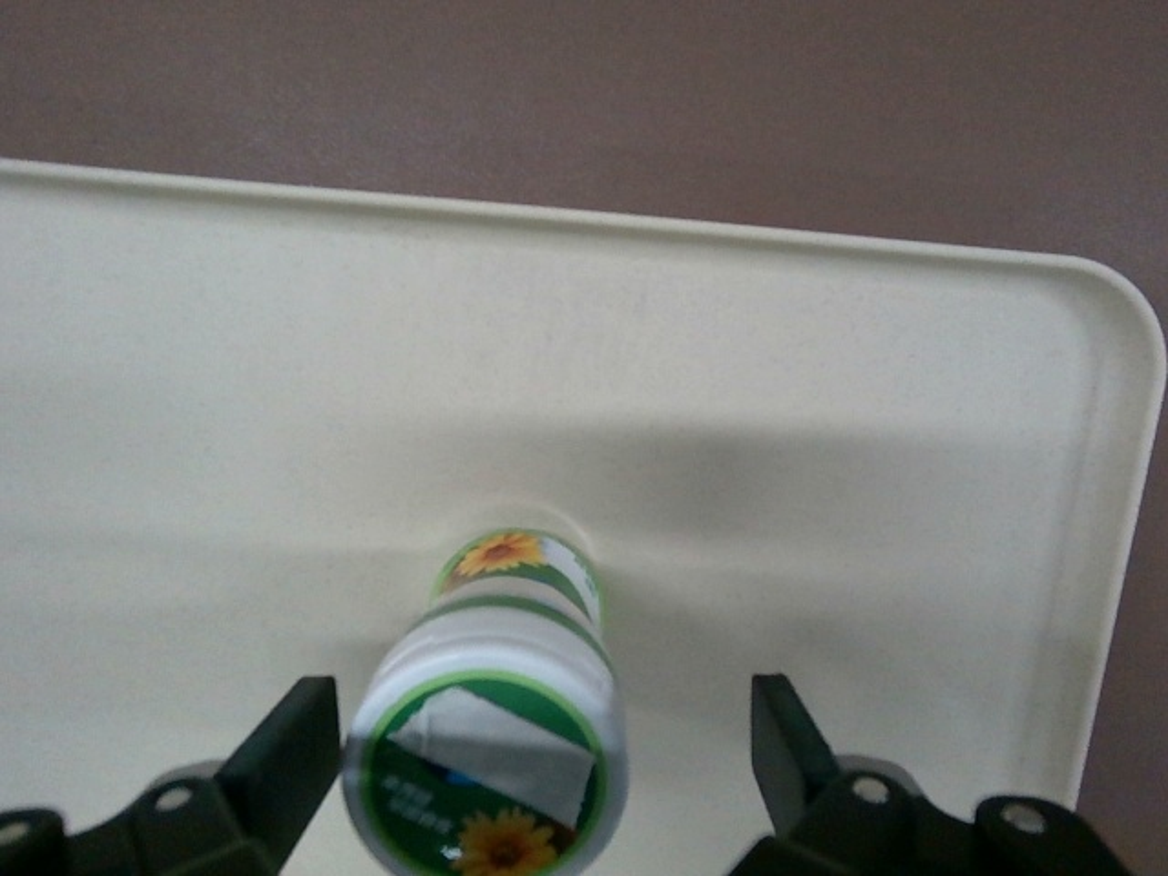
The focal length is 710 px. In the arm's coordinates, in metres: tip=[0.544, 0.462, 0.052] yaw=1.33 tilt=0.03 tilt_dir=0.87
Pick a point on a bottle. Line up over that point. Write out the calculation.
Bottle: at (484, 767)
Going straight down, the gripper lands at: (548, 680)
Error right in the picture: about -0.009 m
Error up in the picture: about 0.001 m
Picture right, in the arm's axes = (cos(yaw), sin(yaw)) = (cos(1.33), sin(1.33)) = (0.238, 0.971)
Picture up, in the arm's axes = (-sin(yaw), cos(yaw)) = (-0.971, 0.238)
Move = error right * picture right + error up * picture up = -0.009 * (0.238, 0.971) + 0.001 * (-0.971, 0.238) = (-0.003, -0.009) m
New position = tip + move = (0.544, 0.462) + (-0.003, -0.009) = (0.541, 0.453) m
Length of the move = sqrt((-0.003)^2 + (-0.009)^2) = 0.009 m
Already lined up (within 0.02 m)? 0.009 < 0.02, so yes
